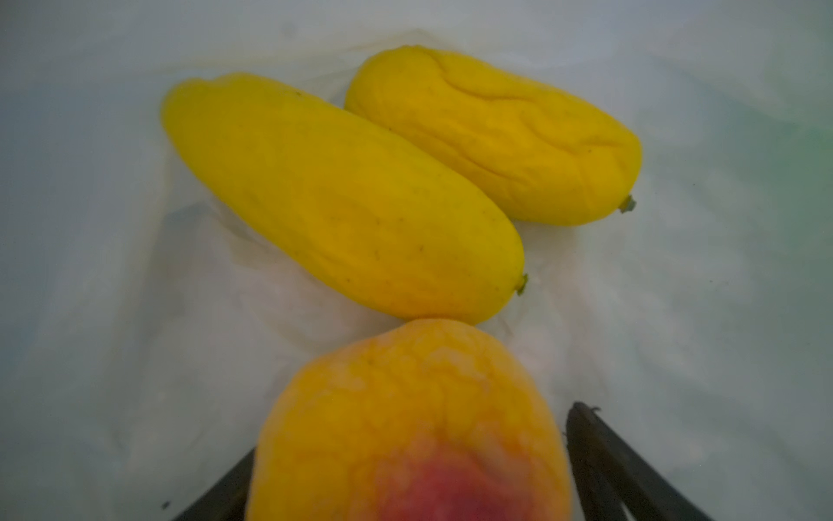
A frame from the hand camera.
Q: Along the direction of approach, how far does the yellow mango seen at <548, 154> lie ahead of the tips? [cm] Reply in plain English.
A: 3.9 centimeters more.
Q: Would lining up on the yellow mango seen at <548, 154> mean heading right? Return a boolean.
A: True
